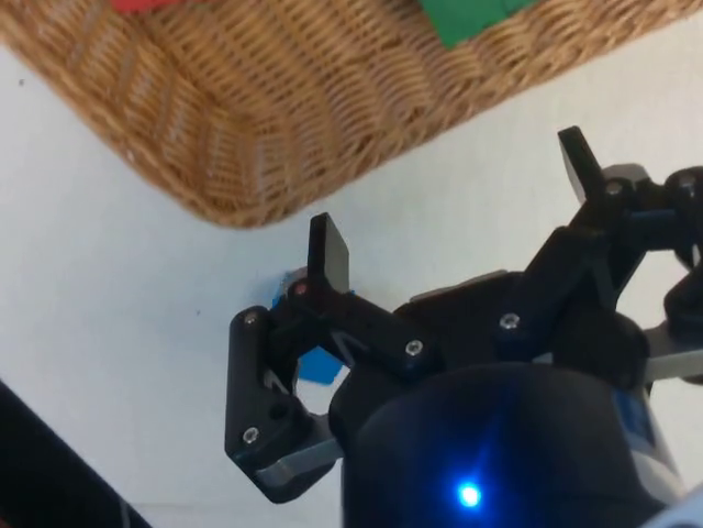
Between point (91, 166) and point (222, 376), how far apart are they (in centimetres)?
19.5

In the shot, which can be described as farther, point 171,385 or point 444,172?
point 171,385

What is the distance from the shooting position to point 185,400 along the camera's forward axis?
534 millimetres

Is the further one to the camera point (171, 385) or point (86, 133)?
point (171, 385)

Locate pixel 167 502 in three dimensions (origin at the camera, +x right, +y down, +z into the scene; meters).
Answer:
(-0.175, 0.213, 0.634)

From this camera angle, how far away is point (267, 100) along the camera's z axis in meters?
0.347

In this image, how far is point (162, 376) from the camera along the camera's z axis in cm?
51.4

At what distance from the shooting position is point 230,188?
1.128ft

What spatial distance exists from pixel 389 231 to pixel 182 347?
183 mm

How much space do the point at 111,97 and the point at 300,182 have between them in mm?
94

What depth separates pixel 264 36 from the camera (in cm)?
32.4

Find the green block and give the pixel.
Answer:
(472, 17)

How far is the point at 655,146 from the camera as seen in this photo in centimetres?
38.3

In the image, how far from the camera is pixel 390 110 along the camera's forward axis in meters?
0.316

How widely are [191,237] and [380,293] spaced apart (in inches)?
5.15

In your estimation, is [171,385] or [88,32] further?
[171,385]

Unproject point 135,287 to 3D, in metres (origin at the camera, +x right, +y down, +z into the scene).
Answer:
(-0.147, 0.008, 0.453)

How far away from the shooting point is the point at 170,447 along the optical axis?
576mm
